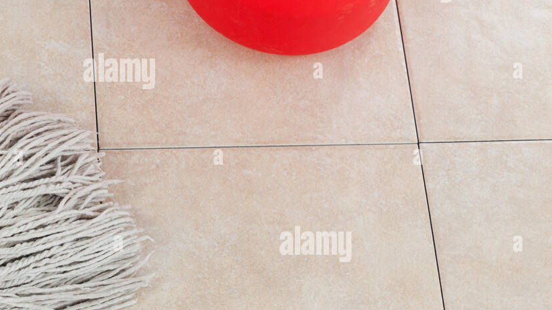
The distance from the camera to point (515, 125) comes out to 4 feet.
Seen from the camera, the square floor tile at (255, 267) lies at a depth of 4 feet.
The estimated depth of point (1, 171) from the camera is 4 feet.
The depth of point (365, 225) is 4 feet.
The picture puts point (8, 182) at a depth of 4 feet.
